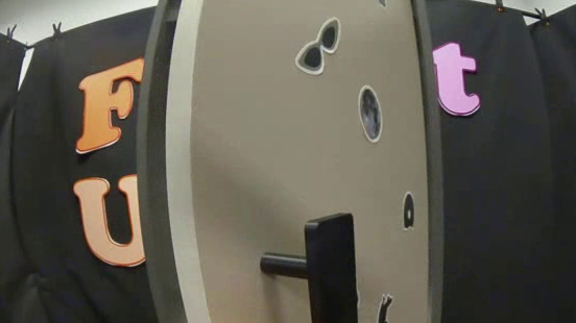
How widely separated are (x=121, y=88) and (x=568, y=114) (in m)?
1.423

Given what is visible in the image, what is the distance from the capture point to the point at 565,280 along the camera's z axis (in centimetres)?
78.6

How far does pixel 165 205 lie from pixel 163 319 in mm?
169

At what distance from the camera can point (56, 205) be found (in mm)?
942

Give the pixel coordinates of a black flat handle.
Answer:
[333,314]

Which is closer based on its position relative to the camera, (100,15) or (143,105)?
(143,105)

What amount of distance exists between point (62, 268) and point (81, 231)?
18.0 cm

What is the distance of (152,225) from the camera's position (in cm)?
39.2

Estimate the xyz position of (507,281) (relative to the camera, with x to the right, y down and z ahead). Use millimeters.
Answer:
(693, 425, 858)

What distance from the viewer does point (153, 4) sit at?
99.1 cm

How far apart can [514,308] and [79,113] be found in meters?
1.611

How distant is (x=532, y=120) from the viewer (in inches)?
36.26

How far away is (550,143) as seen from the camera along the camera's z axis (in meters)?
0.909

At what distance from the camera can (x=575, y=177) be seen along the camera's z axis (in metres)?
0.810

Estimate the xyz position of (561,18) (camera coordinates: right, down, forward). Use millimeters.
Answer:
(913, -657, 827)

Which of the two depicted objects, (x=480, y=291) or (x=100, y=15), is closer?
(x=480, y=291)

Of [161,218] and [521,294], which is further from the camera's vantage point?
[521,294]

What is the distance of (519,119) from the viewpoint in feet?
3.047
